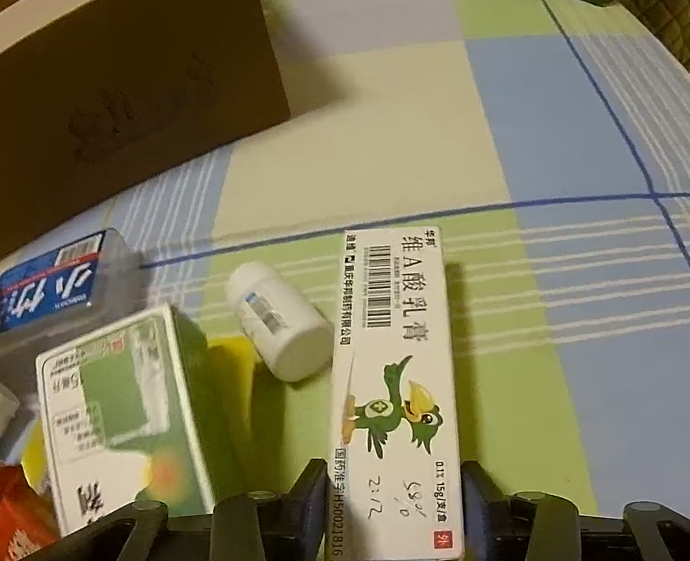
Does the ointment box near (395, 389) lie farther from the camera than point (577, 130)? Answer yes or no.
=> No
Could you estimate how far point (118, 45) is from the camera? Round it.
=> From the look of it, point (118, 45) is 23 cm from the camera.
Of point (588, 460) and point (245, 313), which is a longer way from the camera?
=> Out of point (588, 460) and point (245, 313), the one further from the camera is point (245, 313).
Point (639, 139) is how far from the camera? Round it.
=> The photo places point (639, 139) at a depth of 25 cm.
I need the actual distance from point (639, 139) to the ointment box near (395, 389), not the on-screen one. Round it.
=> Measured point to point, point (639, 139) and the ointment box near (395, 389) are 21 cm apart.
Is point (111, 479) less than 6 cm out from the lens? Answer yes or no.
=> No
